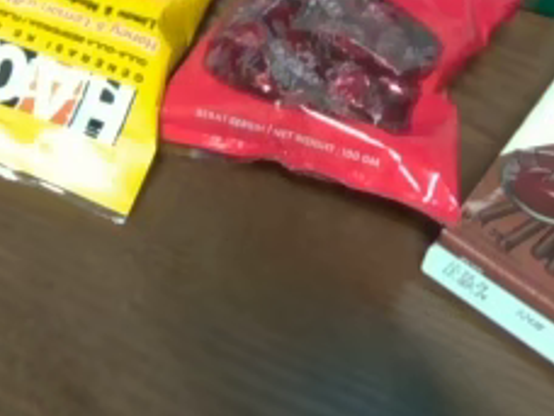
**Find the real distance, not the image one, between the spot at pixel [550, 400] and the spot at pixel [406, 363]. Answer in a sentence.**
Going straight from the spot at pixel [550, 400] to the spot at pixel [406, 363] covers 2 inches.

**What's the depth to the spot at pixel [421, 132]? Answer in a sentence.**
From where the picture was taken, the spot at pixel [421, 132] is about 11 inches away.

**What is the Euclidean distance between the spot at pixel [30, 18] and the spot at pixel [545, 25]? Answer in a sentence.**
The actual distance between the spot at pixel [30, 18] and the spot at pixel [545, 25] is close to 9 inches.

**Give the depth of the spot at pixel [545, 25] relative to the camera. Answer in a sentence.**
The image puts the spot at pixel [545, 25] at a depth of 15 inches.

